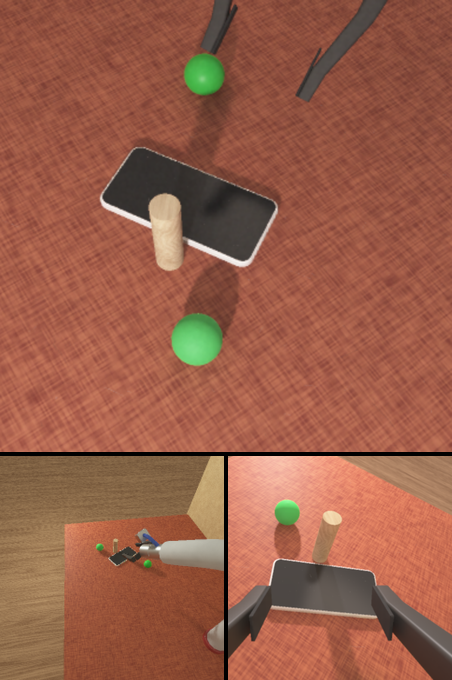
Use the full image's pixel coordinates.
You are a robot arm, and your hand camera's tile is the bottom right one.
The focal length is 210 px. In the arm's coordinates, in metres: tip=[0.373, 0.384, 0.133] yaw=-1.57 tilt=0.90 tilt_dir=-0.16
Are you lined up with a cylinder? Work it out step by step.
Cylinder: pixel (326, 535)
Going straight down, the gripper lands at: (301, 638)
Offset right in the picture ≈ 0.018 m
Offset up in the picture ≈ 0.109 m
Picture right, in the arm's axes = (cos(yaw), sin(yaw)) = (cos(-1.57), sin(-1.57)) = (0.001, -1.000)
Picture up, in the arm's axes = (-sin(yaw), cos(yaw)) = (1.000, 0.001)
Move = offset right × picture right + offset up × picture up = 0.018 × (0.001, -1.000) + 0.109 × (1.000, 0.001) = (0.109, -0.018) m
Goal = tip + move = (0.373, 0.384) + (0.109, -0.018) = (0.482, 0.366) m
Length of the move = √(0.109² + (-0.018)²) = 0.110 m
Lined up (within 0.02 m)? 0.110 ≥ 0.02, so no
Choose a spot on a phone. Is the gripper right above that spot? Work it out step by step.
Phone: pixel (322, 589)
Going straight down, the gripper lands at: (301, 638)
Offset right in the picture ≈ 0.023 m
Offset up in the picture ≈ 0.061 m
Picture right, in the arm's axes = (cos(yaw), sin(yaw)) = (cos(-1.57), sin(-1.57)) = (0.001, -1.000)
Picture up, in the arm's axes = (-sin(yaw), cos(yaw)) = (1.000, 0.001)
Move = offset right × picture right + offset up × picture up = 0.023 × (0.001, -1.000) + 0.061 × (1.000, 0.001) = (0.061, -0.023) m
Goal = tip + move = (0.373, 0.384) + (0.061, -0.023) = (0.434, 0.361) m
Length of the move = √(0.061² + (-0.023)²) = 0.065 m
Lined up (within 0.02 m)? 0.065 ≥ 0.02, so no
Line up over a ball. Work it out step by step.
Ball: pixel (287, 512)
Going straight down, the gripper lands at: (301, 638)
Offset right in the picture ≈ -0.035 m
Offset up in the picture ≈ 0.170 m
Picture right, in the arm's axes = (cos(yaw), sin(yaw)) = (cos(-1.57), sin(-1.57)) = (0.001, -1.000)
Picture up, in the arm's axes = (-sin(yaw), cos(yaw)) = (1.000, 0.001)
Move = offset right × picture right + offset up × picture up = -0.035 × (0.001, -1.000) + 0.170 × (1.000, 0.001) = (0.170, 0.035) m
Goal = tip + move = (0.373, 0.384) + (0.170, 0.035) = (0.543, 0.419) m
Length of the move = √(0.170² + 0.035²) = 0.174 m
Lined up before the move (within 0.02 m)? 0.174 ≥ 0.02, so no
